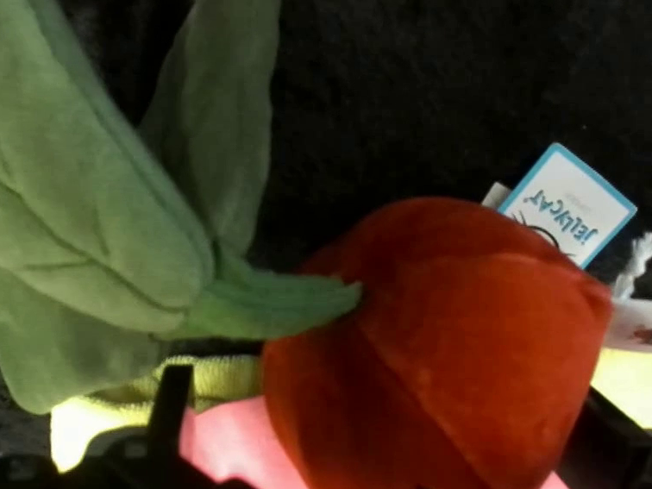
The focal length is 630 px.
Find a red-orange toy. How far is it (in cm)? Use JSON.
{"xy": [442, 356], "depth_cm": 11.4}
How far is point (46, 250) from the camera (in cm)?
10.7
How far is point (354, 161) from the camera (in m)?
0.183
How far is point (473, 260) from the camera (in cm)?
12.0
